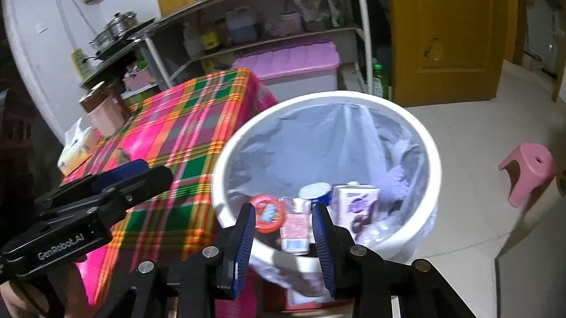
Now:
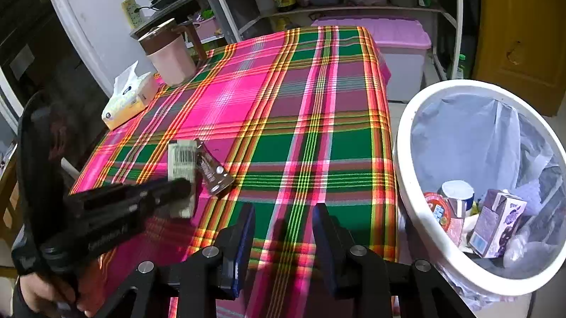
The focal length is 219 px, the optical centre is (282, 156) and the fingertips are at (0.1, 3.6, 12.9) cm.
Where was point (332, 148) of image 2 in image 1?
[183, 172]
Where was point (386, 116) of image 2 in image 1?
[225, 142]
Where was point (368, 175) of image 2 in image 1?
[197, 186]
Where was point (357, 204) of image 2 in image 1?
[186, 205]
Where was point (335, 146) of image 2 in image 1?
[186, 170]
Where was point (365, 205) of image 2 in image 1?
[190, 205]
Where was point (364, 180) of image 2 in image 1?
[193, 190]
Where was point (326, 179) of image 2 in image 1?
[175, 192]
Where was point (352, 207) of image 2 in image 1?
[184, 207]
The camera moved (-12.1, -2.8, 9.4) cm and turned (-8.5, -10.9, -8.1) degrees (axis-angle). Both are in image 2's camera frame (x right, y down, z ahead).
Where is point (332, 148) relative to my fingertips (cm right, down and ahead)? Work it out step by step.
Same point in image 1: (183, 172)
Lens distortion: too large to triangulate
Depth ≈ 19.1 cm
Right of the camera ≈ 4.5 cm
Down from the camera ≈ -0.6 cm
From the fingertips = (right, down, depth) − fingertips = (4.5, -0.6, 19.1) − (0.1, 3.6, 12.9) = (4.4, -4.2, 6.2) cm
Is that point where the fingertips would close? no
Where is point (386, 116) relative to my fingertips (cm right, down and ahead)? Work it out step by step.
Same point in image 1: (225, 142)
Lens distortion: too large to triangulate
Depth ≈ 20.2 cm
Right of the camera ≈ 10.7 cm
Down from the camera ≈ -4.1 cm
From the fingertips = (right, down, depth) − fingertips = (10.7, -4.1, 20.2) − (0.1, 3.6, 12.9) = (10.6, -7.7, 7.3) cm
Is that point where the fingertips would close? no
